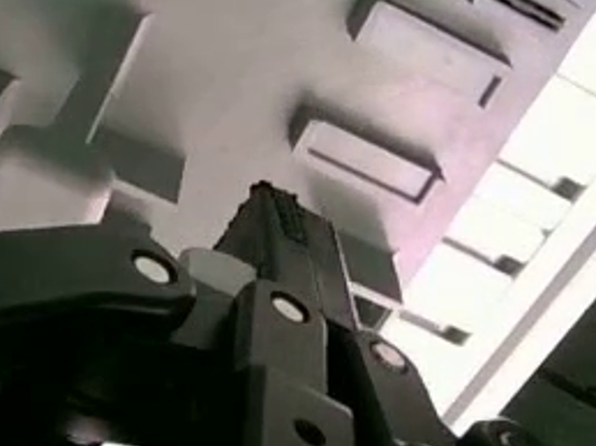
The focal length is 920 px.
### Camera distance of the spot at column 507, row 412?
It's 143.6 centimeters away.

### is the spot at column 343, row 313 more distant from the lens than the spot at column 569, row 370
(yes/no)
no

### How far back from the lens is the spot at column 269, row 236?
I'd say 15.1 centimeters.

### The spot at column 285, row 430 or the spot at column 456, row 176: which one is nearer the camera?
The spot at column 285, row 430 is closest.

### Checking: how far is the spot at column 525, row 236 from my camera right now?
The camera is 38.7 centimeters from the spot at column 525, row 236.

